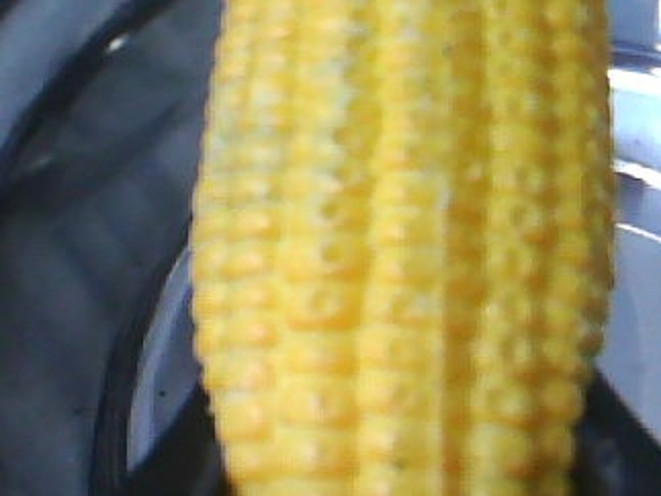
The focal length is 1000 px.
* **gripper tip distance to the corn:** 1.7 inches.
